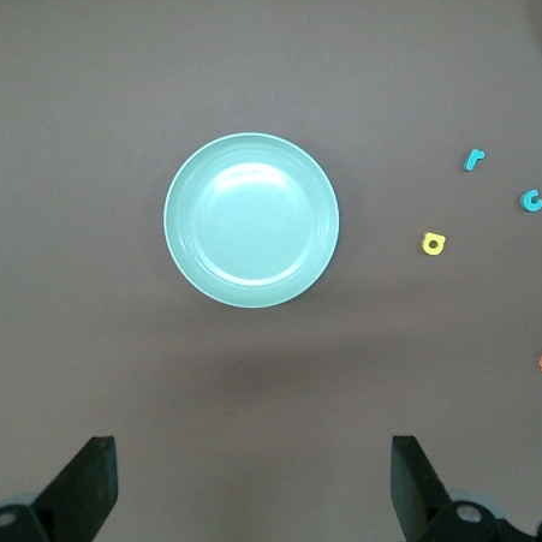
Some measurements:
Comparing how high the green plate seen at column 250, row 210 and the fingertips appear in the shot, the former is higher.
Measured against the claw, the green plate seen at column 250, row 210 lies left.
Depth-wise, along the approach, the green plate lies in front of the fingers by 0.389 m.
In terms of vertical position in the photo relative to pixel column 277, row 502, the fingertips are further up.
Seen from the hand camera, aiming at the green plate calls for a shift up.
